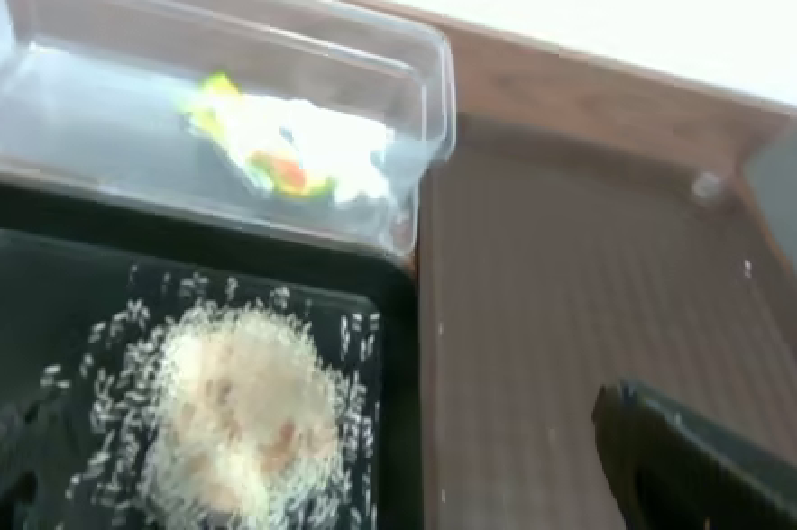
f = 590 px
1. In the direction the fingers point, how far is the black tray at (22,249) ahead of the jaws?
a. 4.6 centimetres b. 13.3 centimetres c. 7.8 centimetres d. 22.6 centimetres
d. 22.6 centimetres
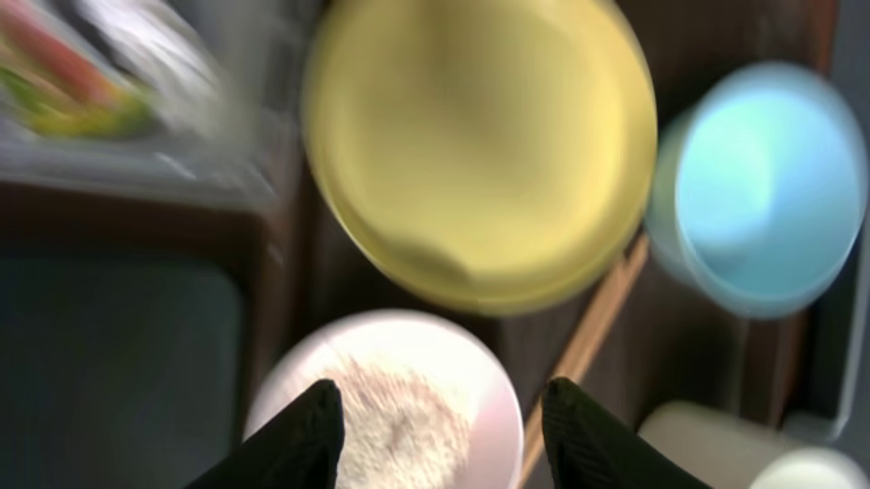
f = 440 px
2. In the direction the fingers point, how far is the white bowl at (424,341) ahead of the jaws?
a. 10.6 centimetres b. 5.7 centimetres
a. 10.6 centimetres
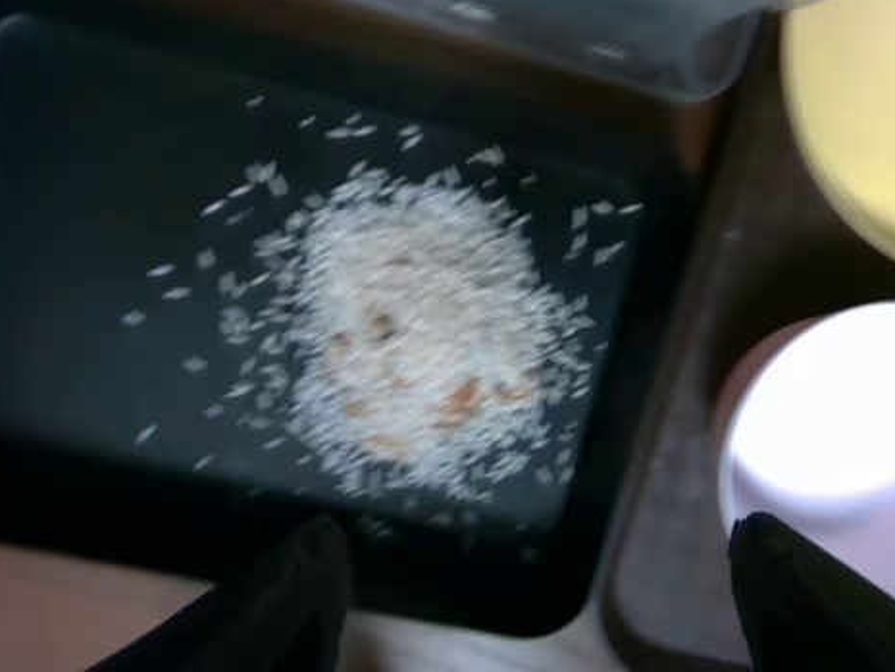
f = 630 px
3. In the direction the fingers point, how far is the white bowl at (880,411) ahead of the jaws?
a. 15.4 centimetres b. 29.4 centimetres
a. 15.4 centimetres
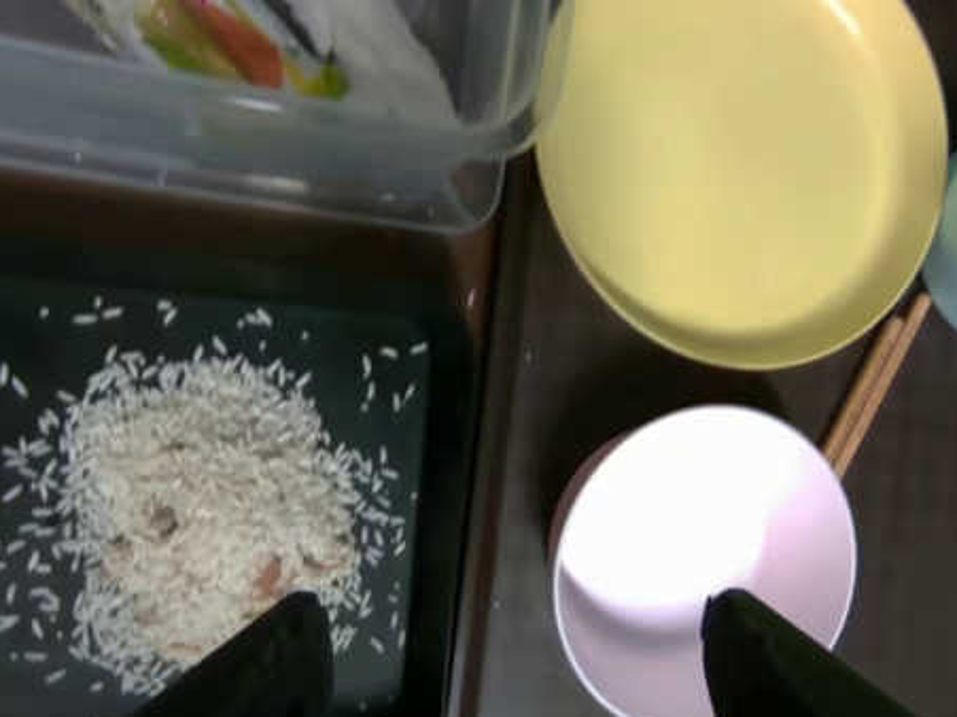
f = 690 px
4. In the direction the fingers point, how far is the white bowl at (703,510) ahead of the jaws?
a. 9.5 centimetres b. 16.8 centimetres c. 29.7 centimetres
b. 16.8 centimetres
